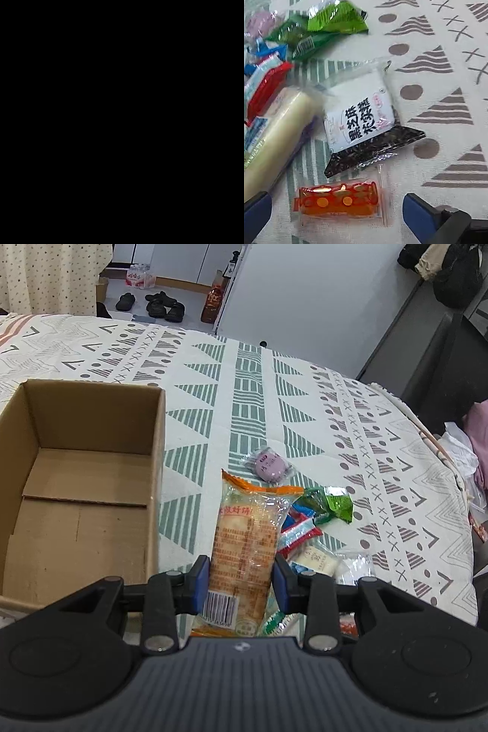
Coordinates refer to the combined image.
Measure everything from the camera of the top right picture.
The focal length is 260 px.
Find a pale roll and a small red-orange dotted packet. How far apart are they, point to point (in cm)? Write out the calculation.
Pale roll: at (277, 144), depth ~ 16.6 cm
Small red-orange dotted packet: at (341, 200), depth ~ 13.7 cm
Offset in the image plane ~ 5.0 cm
Depth offset = 16.6 - 13.7 = 2.9 cm
Total distance = sqrt(offset in the image plane**2 + depth offset**2) = sqrt(5.0**2 + 2.9**2) = 5.8 cm
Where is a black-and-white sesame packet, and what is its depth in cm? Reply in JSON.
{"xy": [364, 117], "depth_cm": 15.5}
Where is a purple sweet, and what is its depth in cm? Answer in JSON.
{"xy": [261, 23], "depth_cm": 24.7}
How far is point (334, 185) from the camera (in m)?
0.142
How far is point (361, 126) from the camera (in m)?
0.153
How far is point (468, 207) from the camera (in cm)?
13.9
